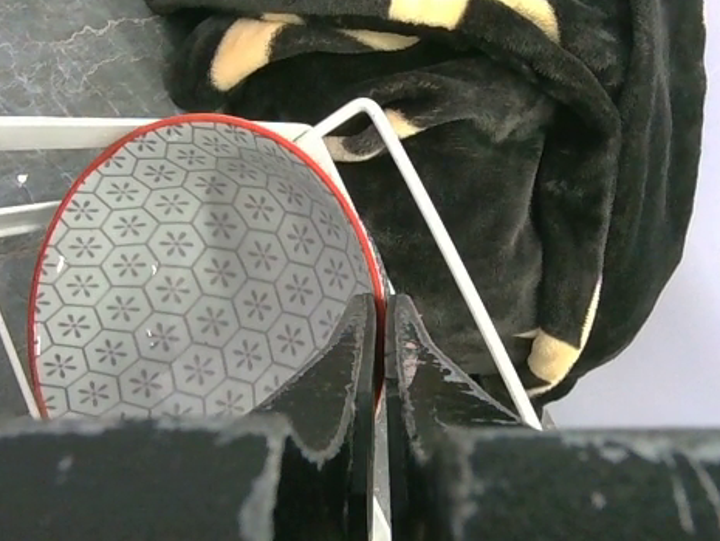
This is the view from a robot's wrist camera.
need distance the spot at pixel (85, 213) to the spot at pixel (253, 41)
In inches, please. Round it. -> 6
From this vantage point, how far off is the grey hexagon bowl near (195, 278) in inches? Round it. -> 8
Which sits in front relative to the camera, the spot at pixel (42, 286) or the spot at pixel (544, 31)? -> spot at pixel (42, 286)
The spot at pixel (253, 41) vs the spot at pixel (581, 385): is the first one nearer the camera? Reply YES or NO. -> YES
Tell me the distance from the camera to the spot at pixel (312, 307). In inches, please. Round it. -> 7
